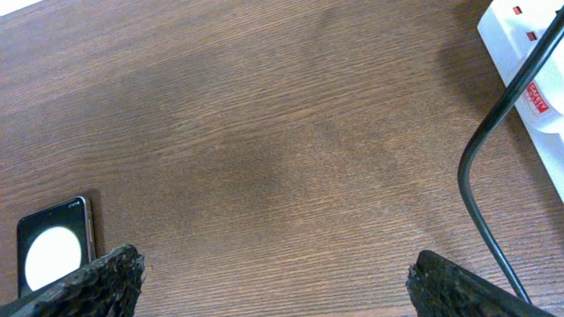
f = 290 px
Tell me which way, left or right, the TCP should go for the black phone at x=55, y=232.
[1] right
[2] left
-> [2]
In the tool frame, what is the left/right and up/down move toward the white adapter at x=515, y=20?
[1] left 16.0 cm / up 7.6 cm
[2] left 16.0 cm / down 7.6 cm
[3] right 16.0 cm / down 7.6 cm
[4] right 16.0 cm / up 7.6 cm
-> [4]
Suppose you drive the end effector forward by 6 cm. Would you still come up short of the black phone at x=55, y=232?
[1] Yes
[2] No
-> [1]
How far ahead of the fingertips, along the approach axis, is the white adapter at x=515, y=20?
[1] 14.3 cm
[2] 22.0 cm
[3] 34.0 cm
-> [1]
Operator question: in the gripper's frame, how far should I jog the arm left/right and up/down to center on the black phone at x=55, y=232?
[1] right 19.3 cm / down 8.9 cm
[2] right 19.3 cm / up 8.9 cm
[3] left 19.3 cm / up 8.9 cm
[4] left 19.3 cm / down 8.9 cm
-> [4]
